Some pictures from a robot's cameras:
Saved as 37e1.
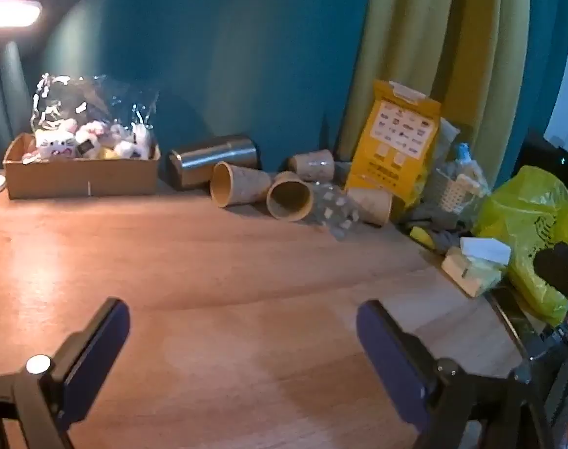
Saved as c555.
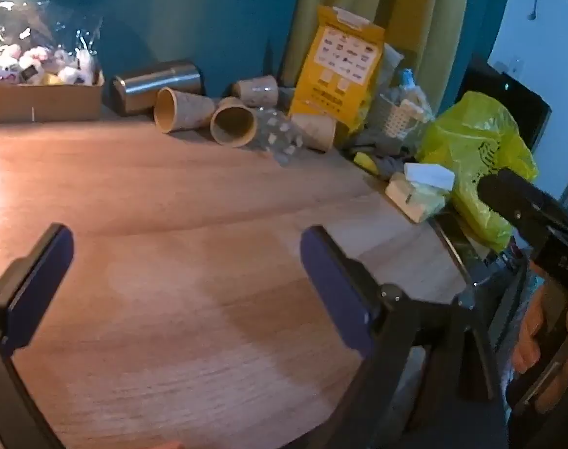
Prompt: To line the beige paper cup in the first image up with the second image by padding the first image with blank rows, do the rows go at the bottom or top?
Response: Bottom.

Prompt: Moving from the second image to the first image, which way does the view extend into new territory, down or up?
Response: Up.

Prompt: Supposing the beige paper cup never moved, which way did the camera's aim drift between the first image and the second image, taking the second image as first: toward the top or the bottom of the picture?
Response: The top.

